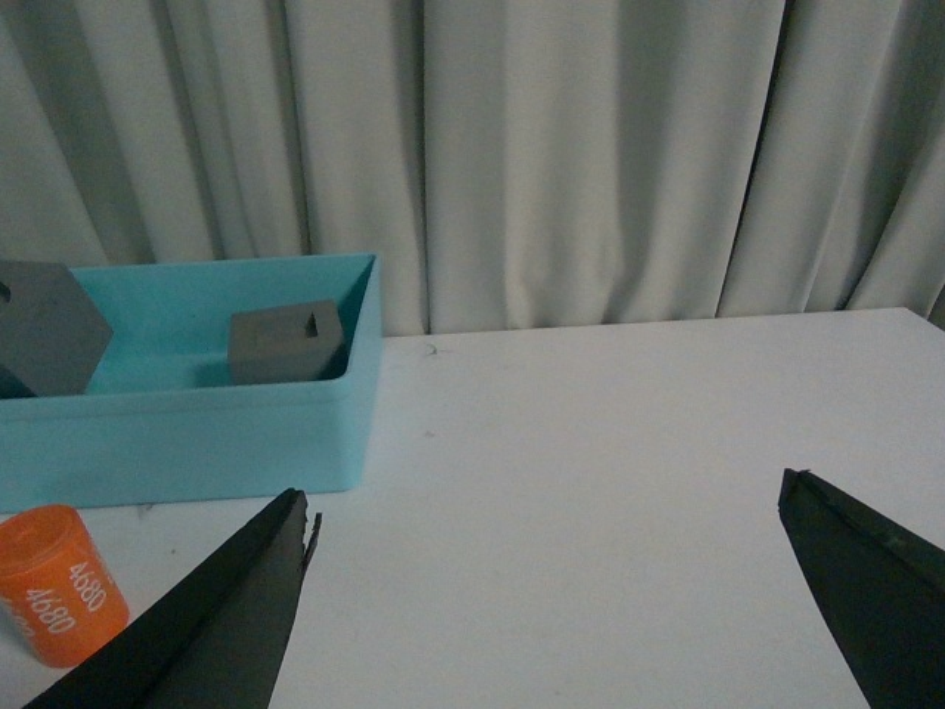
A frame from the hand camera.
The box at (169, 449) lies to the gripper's left.
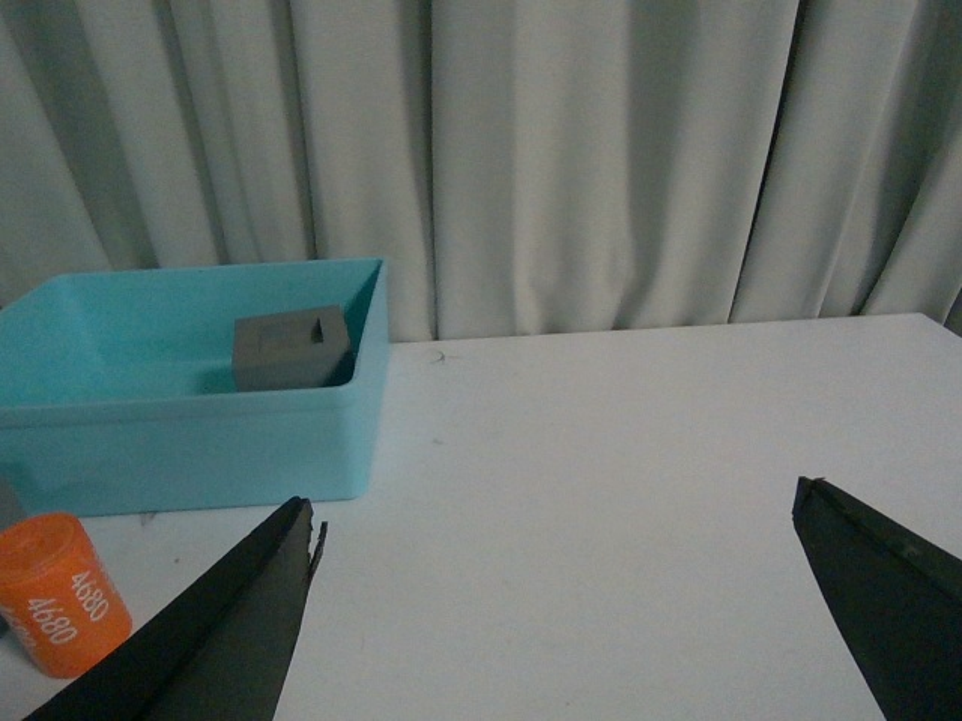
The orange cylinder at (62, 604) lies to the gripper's left.
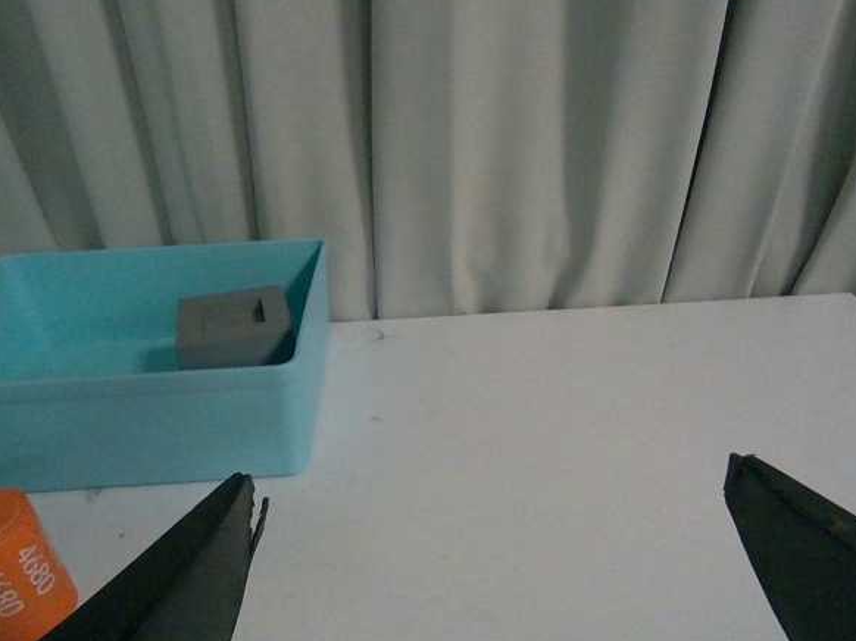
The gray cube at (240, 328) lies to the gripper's left.
